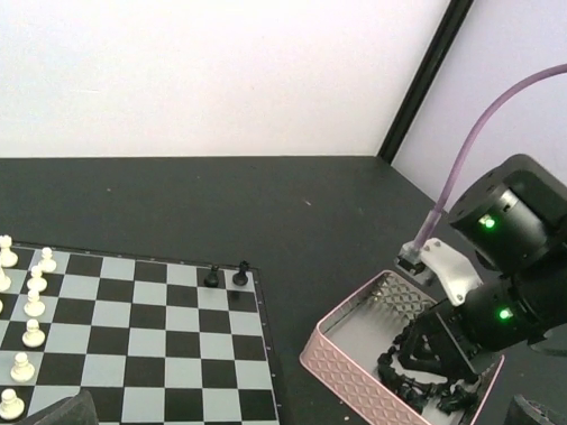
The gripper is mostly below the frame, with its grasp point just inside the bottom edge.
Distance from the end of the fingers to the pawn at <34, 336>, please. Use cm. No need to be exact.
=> Something like 34 centimetres.
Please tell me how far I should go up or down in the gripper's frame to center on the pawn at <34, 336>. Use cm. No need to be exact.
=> The gripper's vertical error to the pawn at <34, 336>, expressed in its own frame, is 13 centimetres down.
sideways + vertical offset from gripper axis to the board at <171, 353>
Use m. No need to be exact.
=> Go 0.12 metres to the left and 0.17 metres down.
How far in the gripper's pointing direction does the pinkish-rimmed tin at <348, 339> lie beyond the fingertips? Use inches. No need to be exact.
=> About 14 inches along the axis.
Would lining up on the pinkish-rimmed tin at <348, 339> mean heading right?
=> yes
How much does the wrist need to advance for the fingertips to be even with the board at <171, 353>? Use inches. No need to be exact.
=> 10 inches in the pointing direction.
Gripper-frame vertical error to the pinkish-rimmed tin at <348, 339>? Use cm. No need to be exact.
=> It's 22 centimetres down in the gripper's frame.
